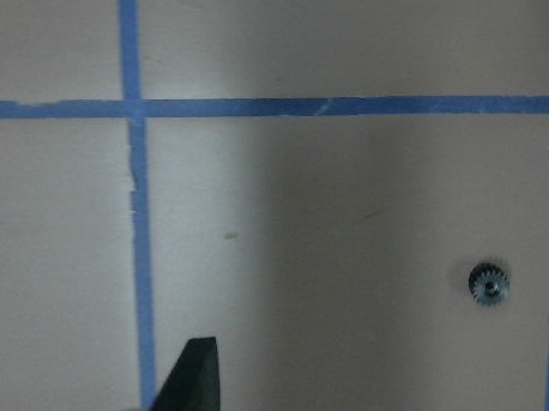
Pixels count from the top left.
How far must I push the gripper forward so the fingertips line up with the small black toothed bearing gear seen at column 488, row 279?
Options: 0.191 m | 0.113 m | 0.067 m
0.113 m
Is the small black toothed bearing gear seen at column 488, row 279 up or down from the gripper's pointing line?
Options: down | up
down
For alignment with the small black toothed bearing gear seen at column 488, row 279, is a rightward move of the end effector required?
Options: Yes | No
Yes
